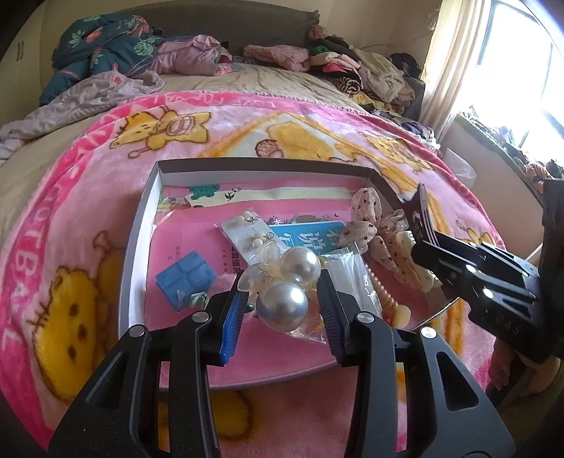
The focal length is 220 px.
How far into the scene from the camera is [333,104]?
75.8 cm

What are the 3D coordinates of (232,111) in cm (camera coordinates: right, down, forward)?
(-11.3, -26.3, 45.0)

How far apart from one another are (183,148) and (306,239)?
24.3cm

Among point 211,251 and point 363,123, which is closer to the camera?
point 211,251

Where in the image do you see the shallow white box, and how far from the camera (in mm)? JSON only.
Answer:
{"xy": [139, 226], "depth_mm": 163}

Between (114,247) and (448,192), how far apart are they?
64.8cm

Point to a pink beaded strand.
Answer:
(386, 296)

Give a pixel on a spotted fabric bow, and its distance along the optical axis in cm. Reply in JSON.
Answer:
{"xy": [374, 226], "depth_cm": 22.2}

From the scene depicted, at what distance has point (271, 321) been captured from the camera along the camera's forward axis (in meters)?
0.09

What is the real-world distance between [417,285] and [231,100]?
0.59m

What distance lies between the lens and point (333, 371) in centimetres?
14.4

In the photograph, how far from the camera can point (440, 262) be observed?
120mm

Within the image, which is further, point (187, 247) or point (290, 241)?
point (290, 241)

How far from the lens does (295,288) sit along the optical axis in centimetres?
9.5

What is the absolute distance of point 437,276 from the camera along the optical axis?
0.410 ft

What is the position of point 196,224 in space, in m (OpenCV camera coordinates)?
(-0.087, 0.000, 0.213)

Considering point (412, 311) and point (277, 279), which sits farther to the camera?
point (412, 311)

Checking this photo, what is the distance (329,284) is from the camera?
0.10m

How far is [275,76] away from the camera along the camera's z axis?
3.305ft

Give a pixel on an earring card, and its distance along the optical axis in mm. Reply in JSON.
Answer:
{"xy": [247, 229], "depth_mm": 205}

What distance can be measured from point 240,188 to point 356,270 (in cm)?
16.6
